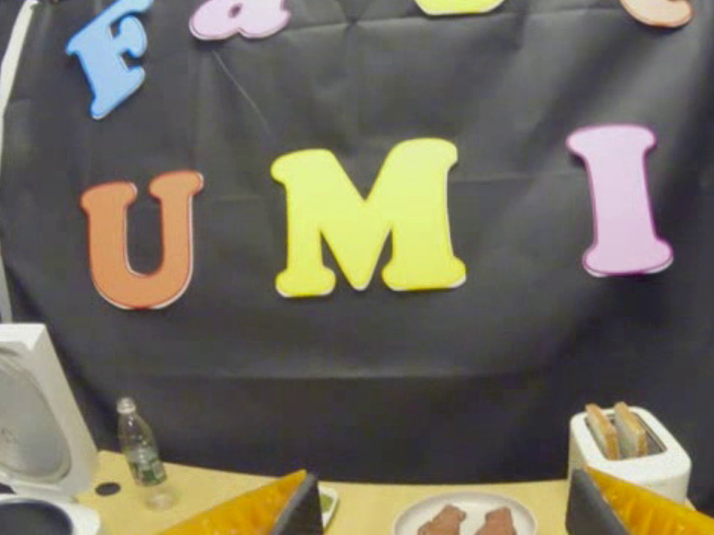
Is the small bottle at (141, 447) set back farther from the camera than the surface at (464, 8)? Nope
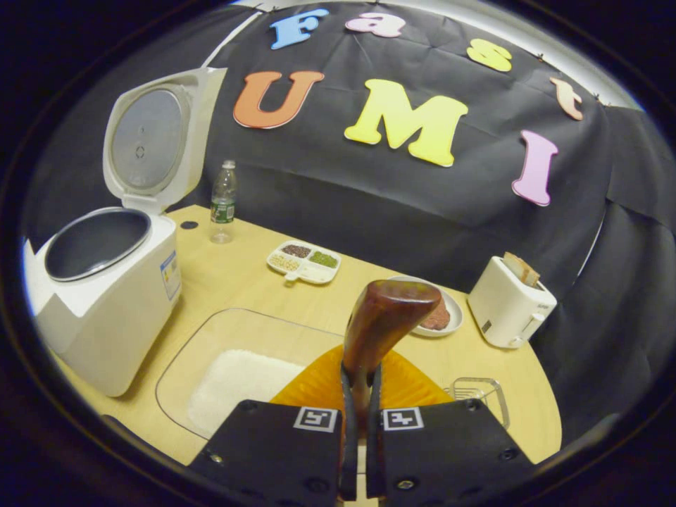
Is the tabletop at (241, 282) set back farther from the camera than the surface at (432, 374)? Yep
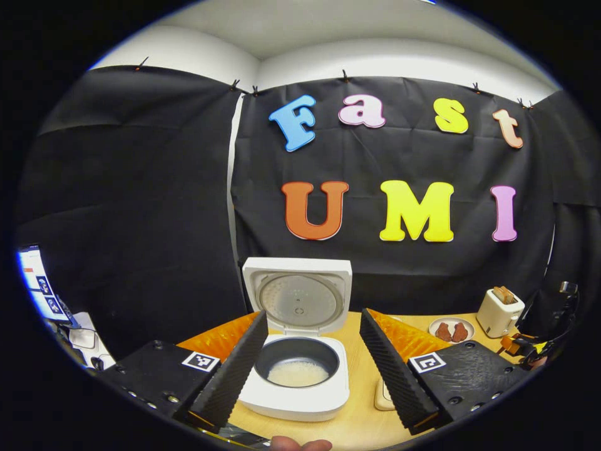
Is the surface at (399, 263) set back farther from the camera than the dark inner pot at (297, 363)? Yep
